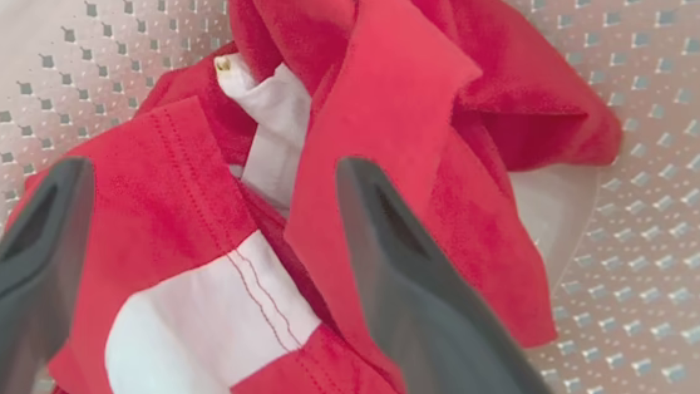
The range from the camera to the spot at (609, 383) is 0.213 metres.
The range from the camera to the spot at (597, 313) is 0.244 metres.
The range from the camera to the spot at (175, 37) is 0.258 metres.
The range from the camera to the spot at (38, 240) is 0.080 metres.
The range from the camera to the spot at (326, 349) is 0.219 metres.
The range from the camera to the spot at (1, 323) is 0.067 metres.
